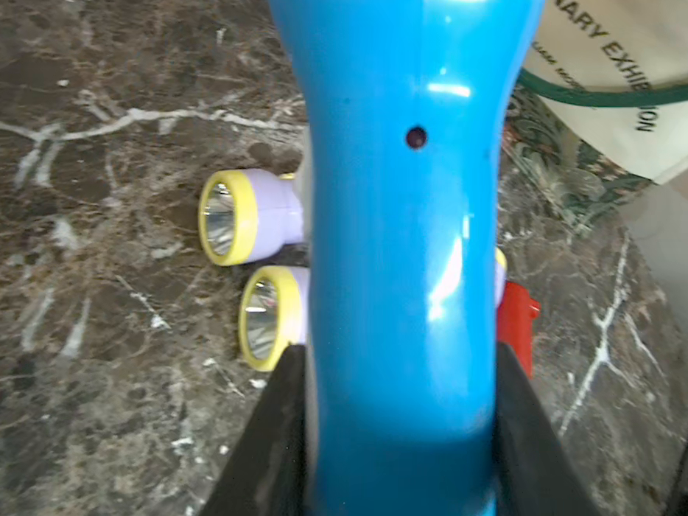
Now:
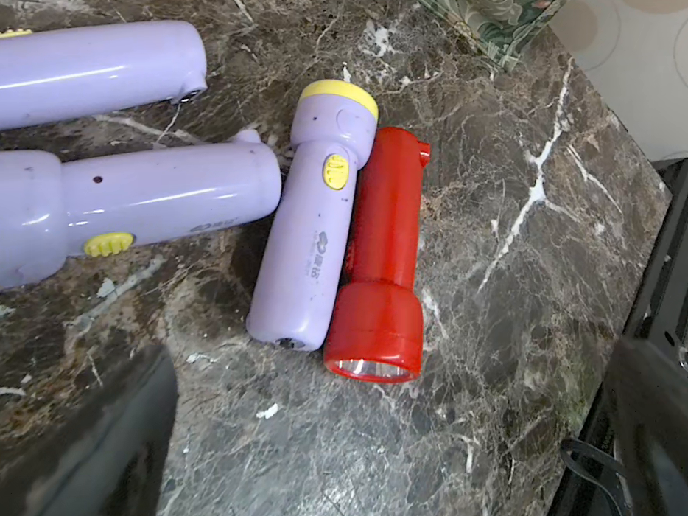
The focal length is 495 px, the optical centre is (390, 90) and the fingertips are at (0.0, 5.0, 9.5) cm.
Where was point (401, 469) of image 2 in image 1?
out of view
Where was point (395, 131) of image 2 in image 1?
[513, 285]
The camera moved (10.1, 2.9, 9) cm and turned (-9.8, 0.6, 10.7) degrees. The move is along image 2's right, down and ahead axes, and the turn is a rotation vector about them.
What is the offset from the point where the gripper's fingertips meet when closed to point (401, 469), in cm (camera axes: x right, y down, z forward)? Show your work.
Match in image 1: out of view, so can't triangulate
Depth by eye ≈ 23.7 cm
Right of the camera ≈ 0.5 cm
Down from the camera ≈ 17.0 cm
From the fingertips = (right, down, depth) - fingertips = (0.5, 17.0, 23.7) - (0.0, 5.0, 9.5) = (0.5, 12.0, 14.2) cm
Between the fingers? no
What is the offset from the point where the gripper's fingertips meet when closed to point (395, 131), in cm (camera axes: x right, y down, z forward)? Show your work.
Match in image 1: (513, 285)
Lens distortion: small
Corrected for the turn = (513, 285) rotated by (9.8, -0.6, -10.7) degrees = (527, 169)
Parallax in x = 527 - 395 = 132 px
Pixels from centre = 527 - 390 = 137 px
Depth = (focal length × move right - pixels from centre × move ahead) / parallax = (495 × 10.1 - 137 × 9) / 132 = (4999.5 - 1233) / 132 = 3766.5 / 132 = 28.5 cm
Right of the camera ≈ 0.3 cm
Down from the camera ≈ 2.2 cm
From the fingertips = (right, down, depth) - fingertips = (0.3, 2.2, 28.5) - (0.0, 5.0, 9.5) = (0.3, -2.8, 19.0) cm
Between the fingers? no
